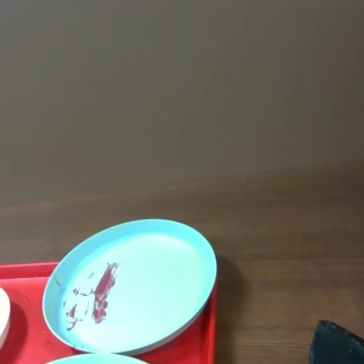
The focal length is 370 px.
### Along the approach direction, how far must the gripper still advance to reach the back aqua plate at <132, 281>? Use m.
0.250 metres

